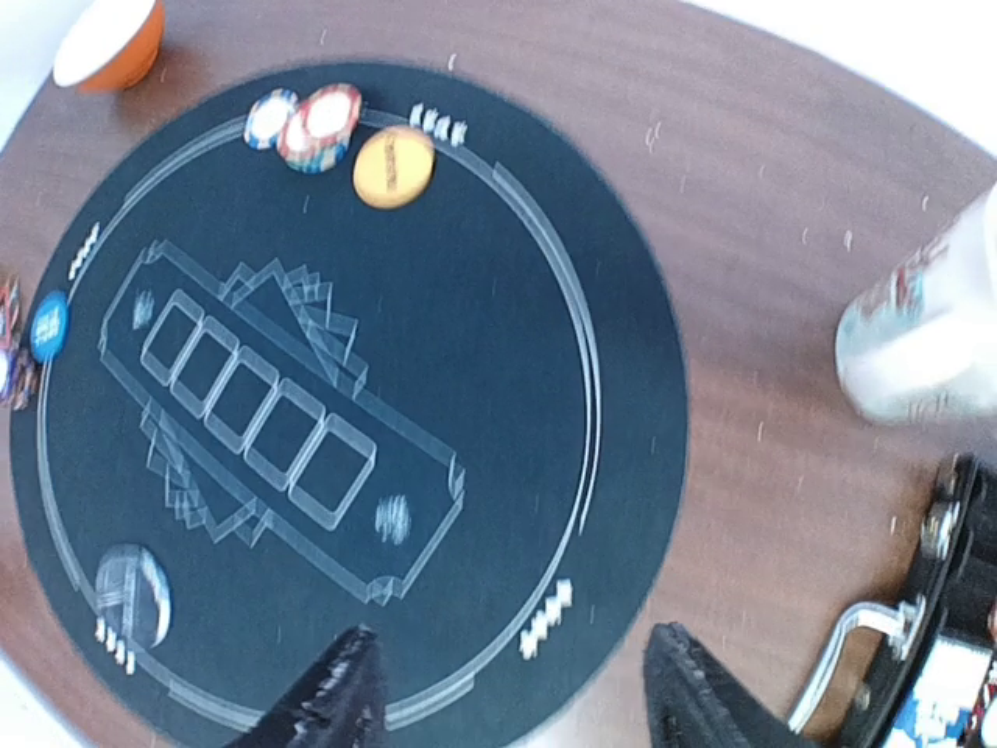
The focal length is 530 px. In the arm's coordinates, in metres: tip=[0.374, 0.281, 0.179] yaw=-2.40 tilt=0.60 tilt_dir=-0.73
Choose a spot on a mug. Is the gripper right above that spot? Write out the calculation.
Mug: at (915, 346)
Spot straight below the gripper: (536, 542)
Gap right in the image ≈ 0.166 m
Gap up in the image ≈ 0.076 m
Image right, in the arm's axes = (cos(yaw), sin(yaw)) = (cos(-2.40), sin(-2.40)) = (-0.737, -0.675)
Image up, in the arm's axes = (-sin(yaw), cos(yaw)) = (0.675, -0.737)
Move = gap right × image right + gap up × image up = 0.166 × (-0.737, -0.675) + 0.076 × (0.675, -0.737) = (-0.071, -0.168) m
Target = tip + move = (0.374, 0.281) + (-0.071, -0.168) = (0.303, 0.113) m
Distance to move = √((-0.071)² + (-0.168)²) = 0.182 m
Lined up (within 0.02 m)? 0.182 ≥ 0.02, so no
